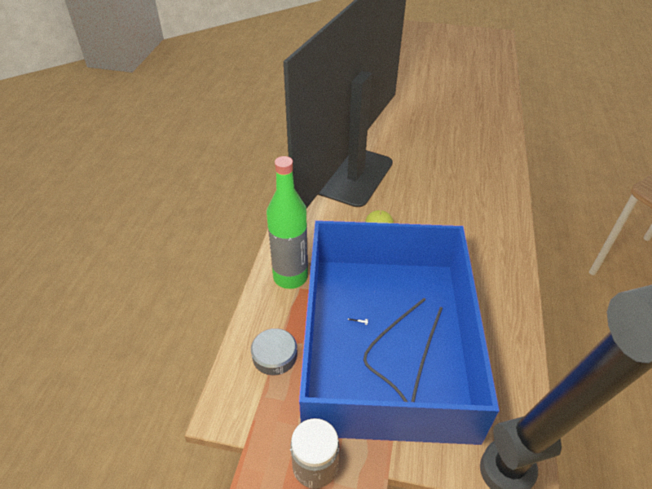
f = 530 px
how far is the monitor @ <342, 101> from the can @ <274, 351> in real life
I need it in cm. Leave out the unit.
=> 55
Say the depth of pixel <486, 409>. I need it in cm. Leave out the unit.
=> 80
Which has the larger depth value, the can @ <274, 351> or pixel <137, 232>?
=> pixel <137, 232>
From this vantage point, how far off is the bottle @ <288, 230>? I need it in cm. Leave out the unit.
=> 99
Check whether the distance from the camera to pixel <459, 414> is below 160 centimeters. (yes/no)
=> yes
Depth estimate for the monitor @ <342, 101>, please. I need it in cm. Leave out the unit.
=> 115
checking depth order, pixel <321, 425> or pixel <306, 151> nearer the camera?
=> pixel <321, 425>
In three-dimensional space, how far apart are the bottle @ <288, 230> and pixel <618, 288>? I need it in cm. Leave out the unit.
=> 178
